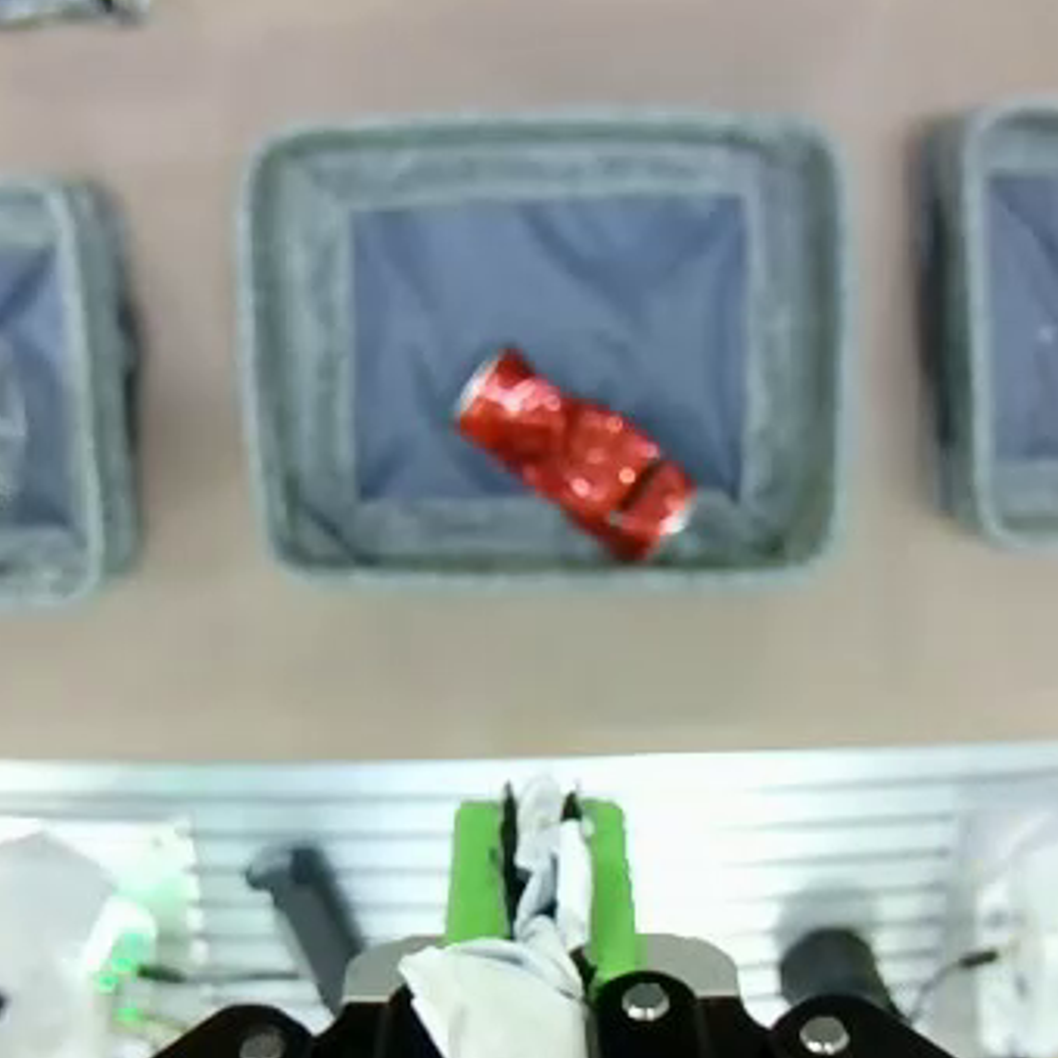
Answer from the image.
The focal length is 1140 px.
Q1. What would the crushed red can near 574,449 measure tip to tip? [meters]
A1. 0.126 m.

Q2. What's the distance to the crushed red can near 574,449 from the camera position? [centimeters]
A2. 55.5 cm.

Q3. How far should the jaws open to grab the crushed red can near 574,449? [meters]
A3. 0.056 m.

